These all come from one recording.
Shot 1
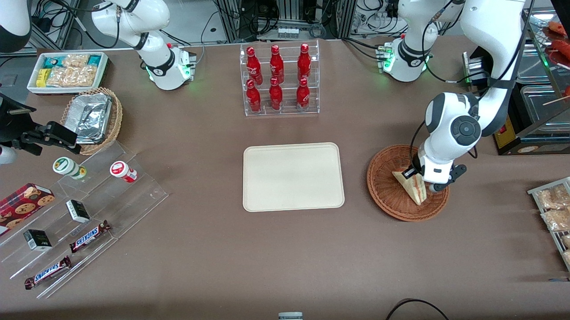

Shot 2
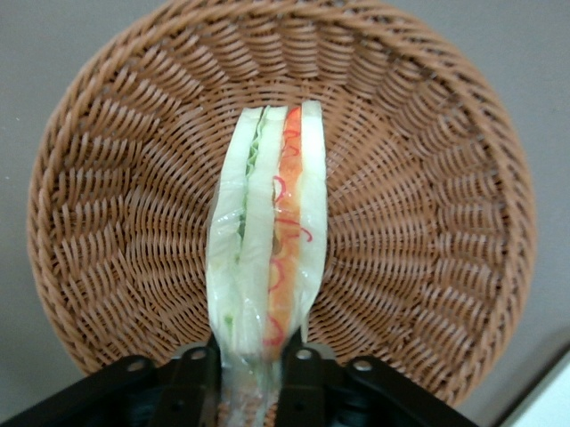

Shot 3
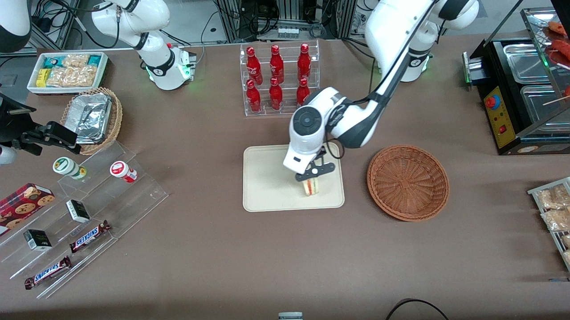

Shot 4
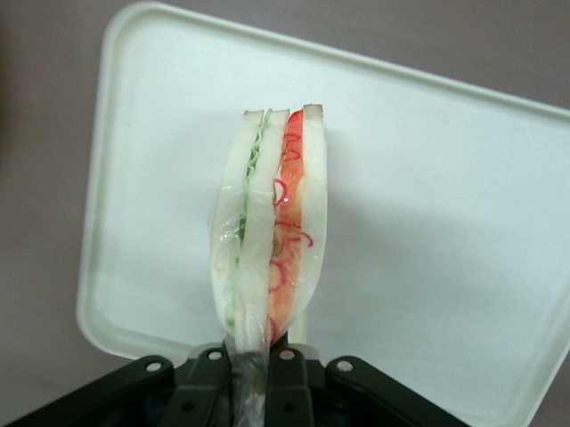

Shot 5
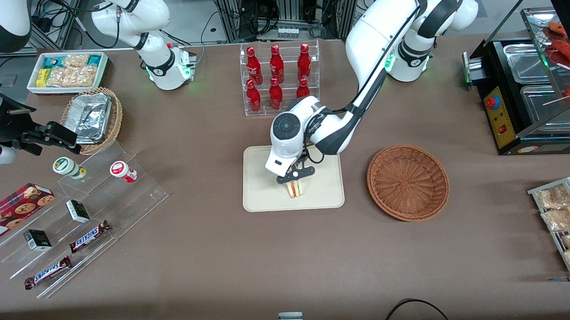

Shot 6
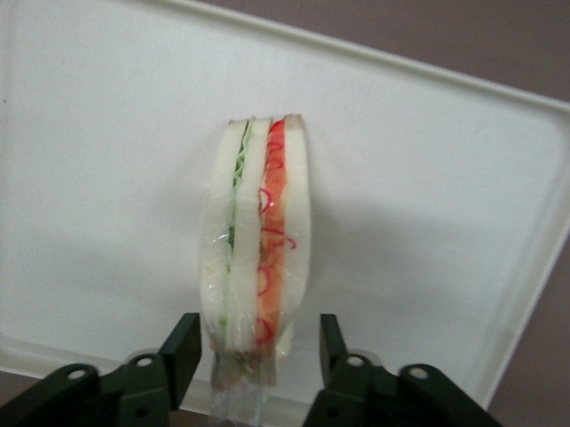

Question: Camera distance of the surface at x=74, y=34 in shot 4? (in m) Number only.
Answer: 0.237

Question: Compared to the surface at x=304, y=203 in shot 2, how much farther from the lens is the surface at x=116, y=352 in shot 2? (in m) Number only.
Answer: 0.079

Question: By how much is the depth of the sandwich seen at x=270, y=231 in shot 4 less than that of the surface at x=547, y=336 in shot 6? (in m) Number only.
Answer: 0.119

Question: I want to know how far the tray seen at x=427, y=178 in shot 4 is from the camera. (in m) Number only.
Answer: 0.247

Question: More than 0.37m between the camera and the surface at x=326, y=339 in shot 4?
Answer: no

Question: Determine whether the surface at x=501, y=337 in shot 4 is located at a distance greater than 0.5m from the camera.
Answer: no

